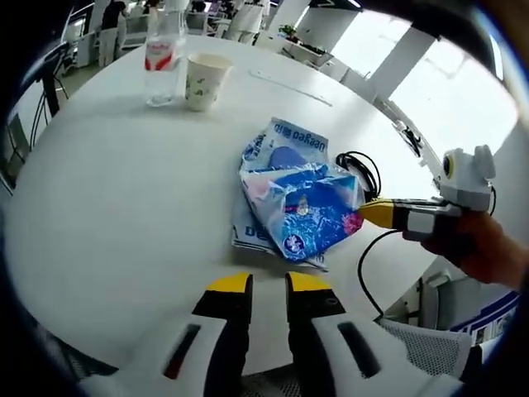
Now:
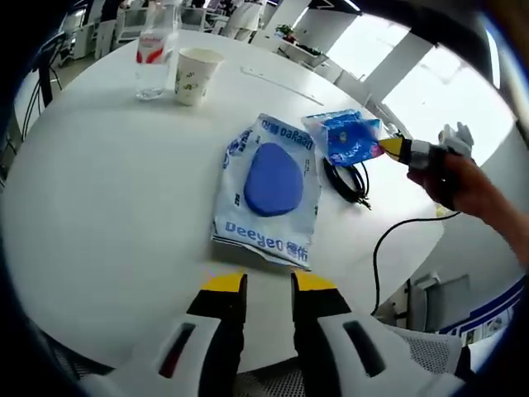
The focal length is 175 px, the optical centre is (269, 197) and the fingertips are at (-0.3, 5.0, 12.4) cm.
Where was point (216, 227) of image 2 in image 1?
[236, 232]
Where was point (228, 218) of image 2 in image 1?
[247, 223]
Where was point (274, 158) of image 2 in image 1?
[289, 161]
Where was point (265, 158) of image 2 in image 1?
[280, 162]
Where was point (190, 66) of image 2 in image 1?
[200, 72]
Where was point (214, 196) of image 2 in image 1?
[232, 201]
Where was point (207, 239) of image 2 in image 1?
[226, 244]
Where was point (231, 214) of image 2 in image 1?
[250, 219]
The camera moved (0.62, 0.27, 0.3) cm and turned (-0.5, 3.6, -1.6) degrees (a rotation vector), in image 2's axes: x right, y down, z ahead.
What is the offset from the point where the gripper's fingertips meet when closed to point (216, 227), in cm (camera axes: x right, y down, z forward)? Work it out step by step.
In image 1: (236, 232)
Lens distortion: small
Corrected for the turn = (236, 232) rotated by (0.5, -3.6, 1.6) degrees = (224, 230)
Shift in x = 224 - 216 = 8 px, too small to triangulate
Depth ~ 13.7 cm
Right of the camera ~ -4.4 cm
Down from the camera ~ 2.5 cm
Offset = (right, down, depth) - fingertips = (-4.4, 2.5, 13.7) - (-0.3, 5.0, 12.4) = (-4.1, -2.5, 1.3) cm
Between the fingers? no
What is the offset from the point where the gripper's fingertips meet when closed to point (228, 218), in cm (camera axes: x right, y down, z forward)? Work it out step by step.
In image 1: (247, 223)
Lens distortion: small
Corrected for the turn = (247, 223) rotated by (0.5, -3.6, 1.6) degrees = (235, 221)
Shift in x = 235 - 228 = 7 px, too small to triangulate
Depth ~ 15.3 cm
Right of the camera = (x - centre x) * depth / focal length = (228 - 269) * 15.3 / 175 = -3.6 cm
Down from the camera = (y - centre y) * depth / focal length = (218 - 197) * 15.3 / 175 = 1.8 cm
Offset = (right, down, depth) - fingertips = (-3.6, 1.8, 15.3) - (-0.3, 5.0, 12.4) = (-3.3, -3.2, 2.9) cm
Between the fingers? no
